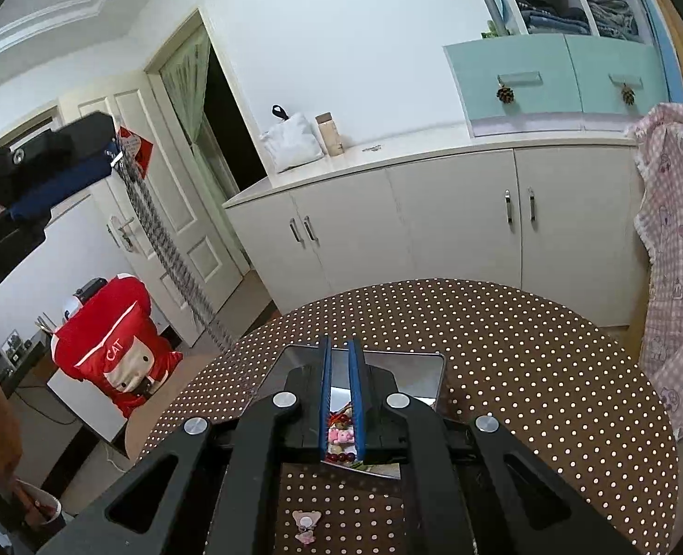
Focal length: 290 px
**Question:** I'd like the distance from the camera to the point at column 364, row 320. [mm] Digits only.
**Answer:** 350

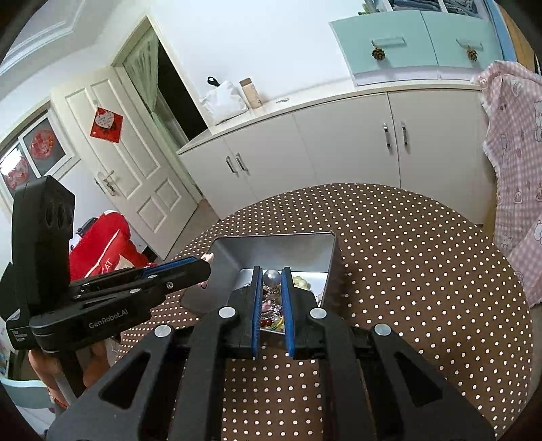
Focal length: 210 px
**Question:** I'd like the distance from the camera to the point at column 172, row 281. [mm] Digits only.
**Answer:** 132

